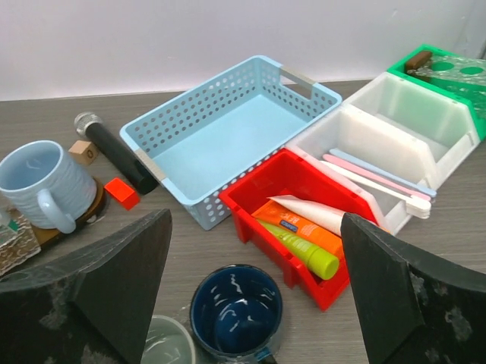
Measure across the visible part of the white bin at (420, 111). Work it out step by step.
Physical size: about 18.6 cm
Opposite edges: (376, 77), (462, 161)
Size in the image = sqrt((462 - 376)^2 + (161 - 77)^2) = 120 px
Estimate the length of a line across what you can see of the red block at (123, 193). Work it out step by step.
Physical size: about 5.5 cm
Opposite edges: (111, 181), (135, 205)
Size in the image = sqrt((135 - 111)^2 + (205 - 181)^2) = 34 px
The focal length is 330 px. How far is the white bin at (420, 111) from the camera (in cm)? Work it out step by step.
Depth = focal length * physical size / size in the image = 330 * 18.6 / 120 = 51.2 cm
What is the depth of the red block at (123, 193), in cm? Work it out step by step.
Depth = focal length * physical size / size in the image = 330 * 5.5 / 34 = 53.4 cm
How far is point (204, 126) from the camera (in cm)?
61.5
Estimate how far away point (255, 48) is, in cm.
65.4
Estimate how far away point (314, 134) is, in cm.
48.3
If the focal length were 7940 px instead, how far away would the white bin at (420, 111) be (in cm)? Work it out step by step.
Depth = focal length * physical size / size in the image = 7940 * 18.6 / 120 = 1230.7 cm
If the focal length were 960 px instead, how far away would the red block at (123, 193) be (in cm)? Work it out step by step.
Depth = focal length * physical size / size in the image = 960 * 5.5 / 34 = 155.3 cm
